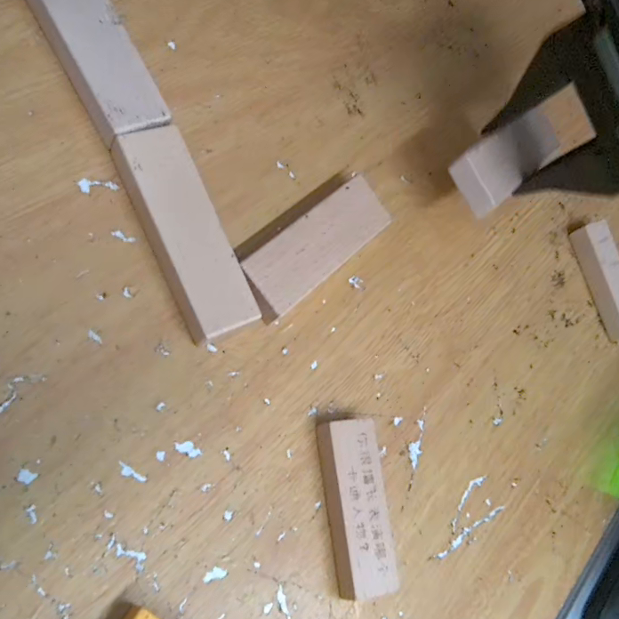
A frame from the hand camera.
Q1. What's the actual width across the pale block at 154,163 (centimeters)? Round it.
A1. 3 centimeters.

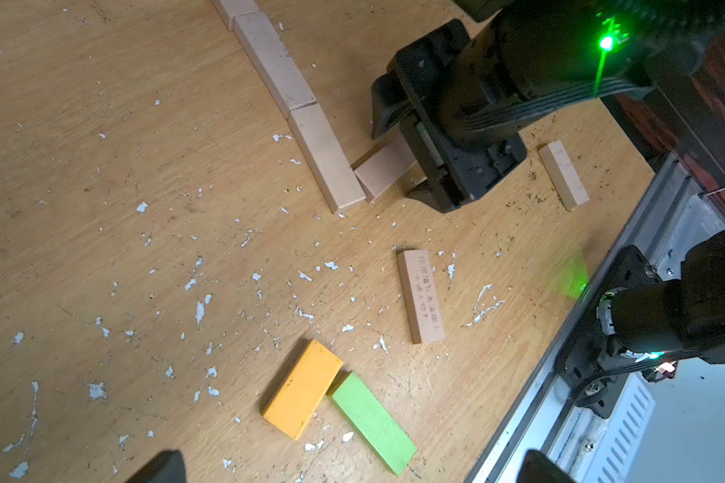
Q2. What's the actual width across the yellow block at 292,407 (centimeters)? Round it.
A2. 3 centimeters.

